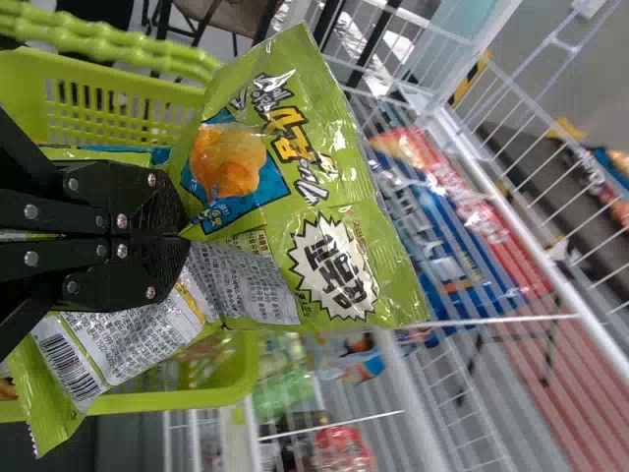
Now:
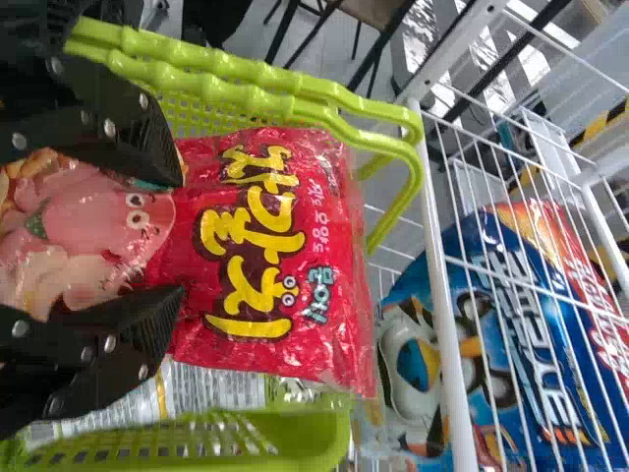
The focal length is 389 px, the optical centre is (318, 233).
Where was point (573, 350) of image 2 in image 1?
[448, 226]
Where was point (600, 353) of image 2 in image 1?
[466, 223]
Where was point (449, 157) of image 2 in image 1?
hidden
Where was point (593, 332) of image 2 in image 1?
[458, 210]
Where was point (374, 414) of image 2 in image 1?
[320, 336]
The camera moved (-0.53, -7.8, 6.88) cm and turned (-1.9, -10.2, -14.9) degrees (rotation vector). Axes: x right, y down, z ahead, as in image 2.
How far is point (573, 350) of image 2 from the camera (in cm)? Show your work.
Match in image 1: (448, 226)
Lens distortion: small
With the camera's turn undone = (448, 226) rotated by (1.9, 10.2, 14.9) degrees = (529, 258)
Parallax in y = 258 - 350 = -92 px
Pixels from centre = 258 - 233 = 25 px
Depth = (focal length * move down - pixels from centre * move ahead) / parallax = (389 * (-7.8) - 25 * 6.88) / (-92) = (-3034.2 - 172) / (-92) = -3206.2 / (-92) = 34.9 cm
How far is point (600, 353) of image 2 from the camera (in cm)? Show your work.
Match in image 1: (466, 223)
Lens distortion: small
With the camera's turn undone = (466, 223) rotated by (1.9, 10.2, 14.9) degrees = (550, 260)
Parallax in y = 260 - 353 = -93 px
Pixels from centre = 260 - 233 = 27 px
Depth = (focal length * move down - pixels from centre * move ahead) / parallax = (389 * (-7.8) - 27 * 6.88) / (-93) = (-3034.2 - 185.76) / (-93) = -3219.96 / (-93) = 34.6 cm
